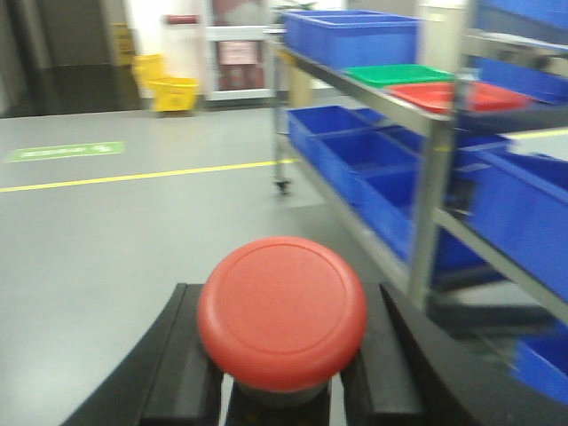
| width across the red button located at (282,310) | 3.6 centimetres |
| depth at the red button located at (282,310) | 9.3 centimetres |
